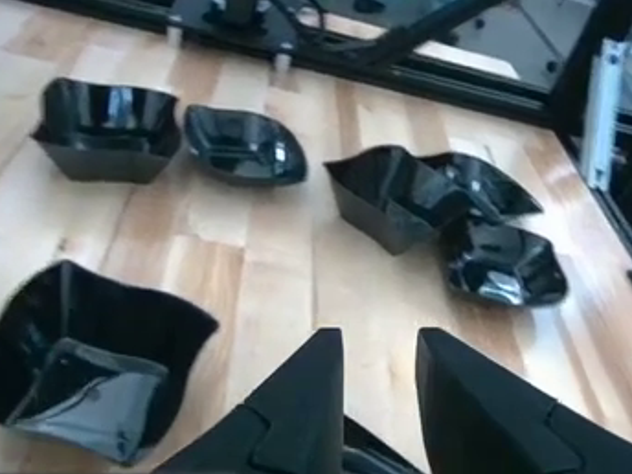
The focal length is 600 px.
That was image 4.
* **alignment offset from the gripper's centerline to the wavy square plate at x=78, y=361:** 131 millimeters left, 89 millimeters down
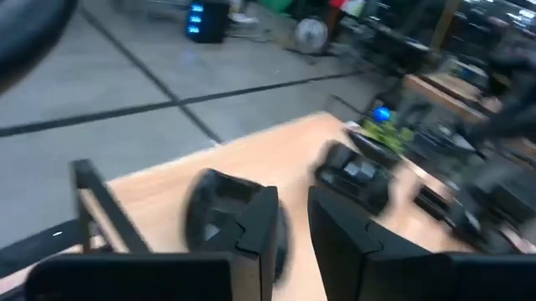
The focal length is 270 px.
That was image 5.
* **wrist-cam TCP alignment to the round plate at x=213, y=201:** 58 millimeters left, 61 millimeters down
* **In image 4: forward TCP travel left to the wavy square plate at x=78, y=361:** 153 millimeters
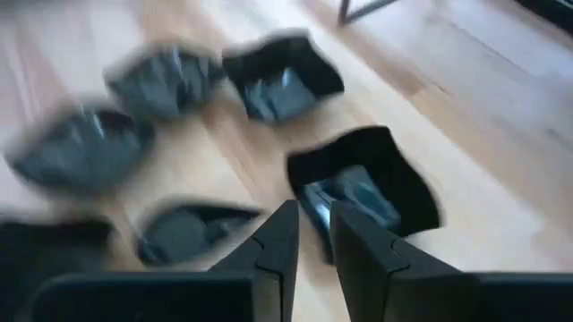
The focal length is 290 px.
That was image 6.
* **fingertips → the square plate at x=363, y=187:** 110 millimeters
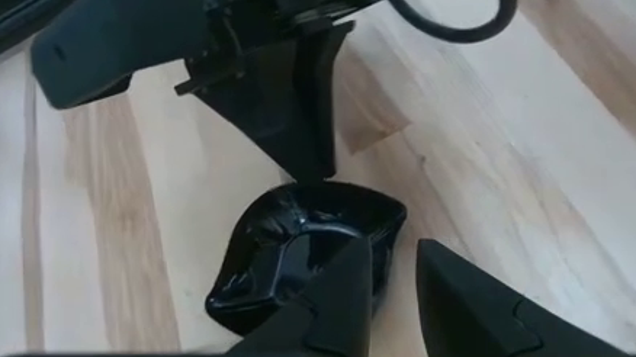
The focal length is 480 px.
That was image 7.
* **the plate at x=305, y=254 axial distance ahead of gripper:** 113 millimeters
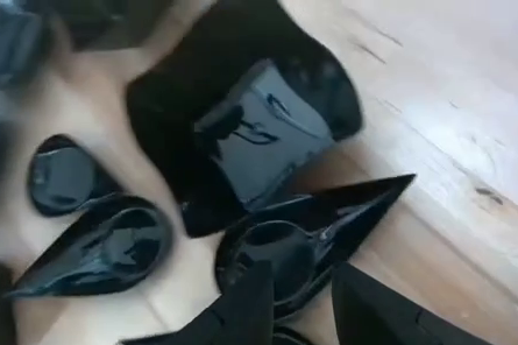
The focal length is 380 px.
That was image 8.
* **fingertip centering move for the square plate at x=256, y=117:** 15 millimeters left, 33 millimeters up
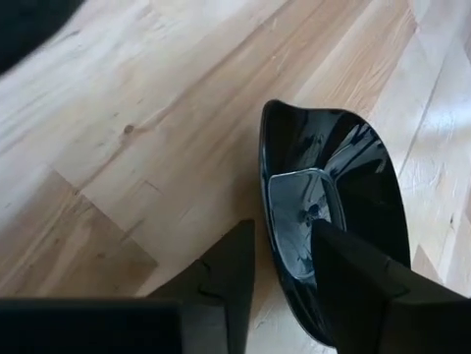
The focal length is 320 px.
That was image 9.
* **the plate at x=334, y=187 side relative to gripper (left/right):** right
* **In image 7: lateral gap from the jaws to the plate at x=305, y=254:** 32 millimeters left
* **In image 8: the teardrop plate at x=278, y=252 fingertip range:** 58 millimeters
